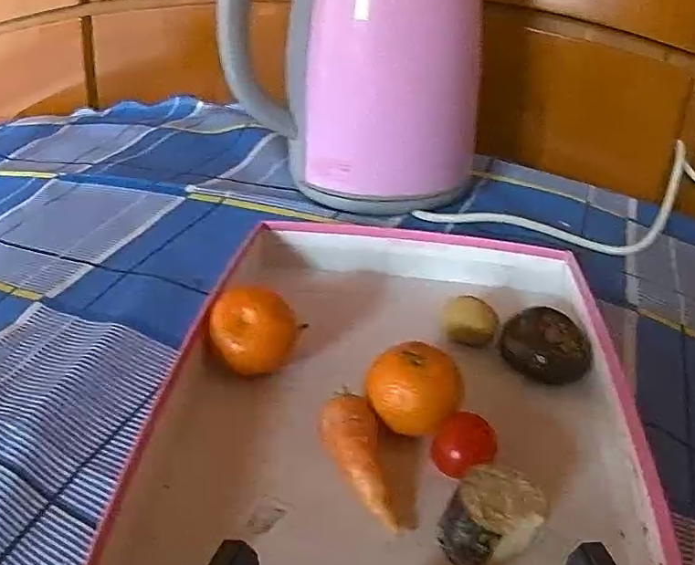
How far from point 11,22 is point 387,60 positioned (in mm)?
756

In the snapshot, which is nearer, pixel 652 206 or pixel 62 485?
pixel 62 485

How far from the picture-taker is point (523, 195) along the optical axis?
1.518 ft

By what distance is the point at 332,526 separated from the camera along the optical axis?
0.625 ft

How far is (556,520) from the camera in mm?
191

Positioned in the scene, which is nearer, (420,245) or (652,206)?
(420,245)

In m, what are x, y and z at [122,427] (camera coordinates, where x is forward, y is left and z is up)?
(0.234, 0.103, -0.061)

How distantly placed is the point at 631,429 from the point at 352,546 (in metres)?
0.121

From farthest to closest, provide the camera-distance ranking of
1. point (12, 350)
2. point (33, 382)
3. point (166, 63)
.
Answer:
1. point (166, 63)
2. point (12, 350)
3. point (33, 382)

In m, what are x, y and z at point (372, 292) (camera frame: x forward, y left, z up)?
(0.323, -0.014, -0.006)

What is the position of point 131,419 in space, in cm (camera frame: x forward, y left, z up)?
(23.9, 10.0, -5.8)

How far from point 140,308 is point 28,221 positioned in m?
0.214

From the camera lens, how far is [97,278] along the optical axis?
349 mm

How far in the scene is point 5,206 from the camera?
1.556 feet

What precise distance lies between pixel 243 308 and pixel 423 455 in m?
0.101

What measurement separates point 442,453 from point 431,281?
14.7 cm

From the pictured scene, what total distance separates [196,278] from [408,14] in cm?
22.2

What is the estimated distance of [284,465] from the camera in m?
0.215

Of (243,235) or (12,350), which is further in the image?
(243,235)

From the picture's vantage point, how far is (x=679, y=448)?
0.751 ft

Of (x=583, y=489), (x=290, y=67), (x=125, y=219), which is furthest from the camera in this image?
(x=125, y=219)

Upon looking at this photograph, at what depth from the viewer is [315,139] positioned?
40.5 centimetres

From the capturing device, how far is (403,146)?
1.292 ft
